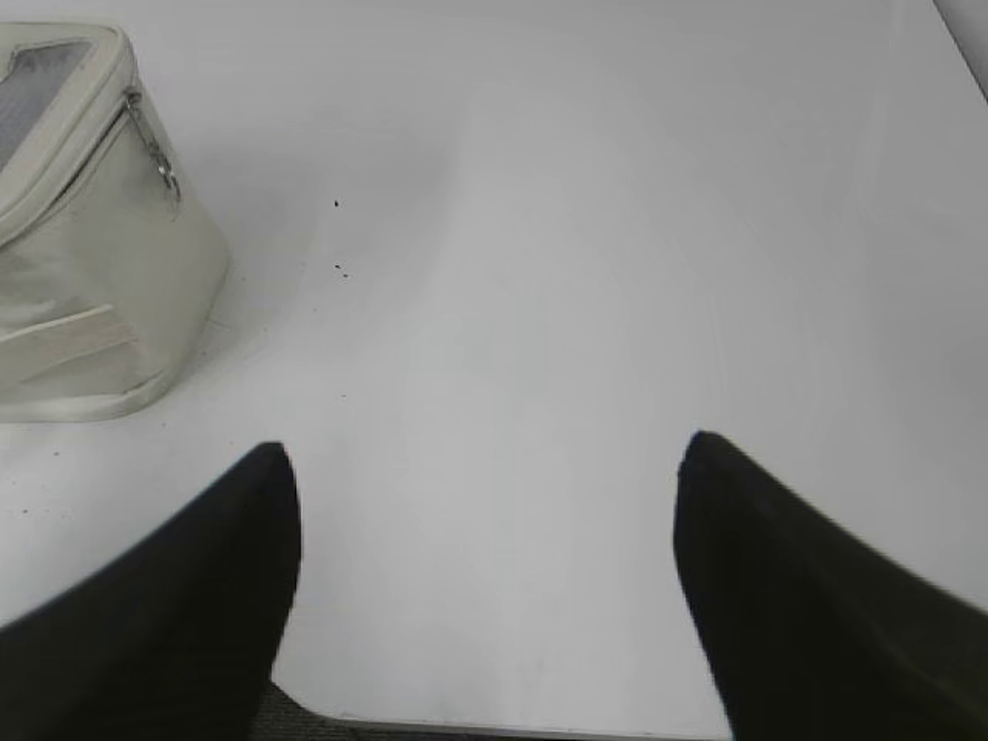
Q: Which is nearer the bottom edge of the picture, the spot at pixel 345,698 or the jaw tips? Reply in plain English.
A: The spot at pixel 345,698 is nearer the bottom of the picture than the jaw tips.
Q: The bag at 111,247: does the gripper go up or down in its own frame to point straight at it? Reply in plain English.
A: For pointing at the bag at 111,247, the required vertical shift in gripper coordinates is down.
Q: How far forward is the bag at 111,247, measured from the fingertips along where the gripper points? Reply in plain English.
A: The forward distance from the fingertips along the tool axis to the bag at 111,247 is 248 millimeters.
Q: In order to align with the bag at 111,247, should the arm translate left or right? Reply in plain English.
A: To center on the bag at 111,247, the arm must translate left.
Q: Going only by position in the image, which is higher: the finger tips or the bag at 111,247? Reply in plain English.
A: In the image, the bag at 111,247 appears higher than the finger tips.
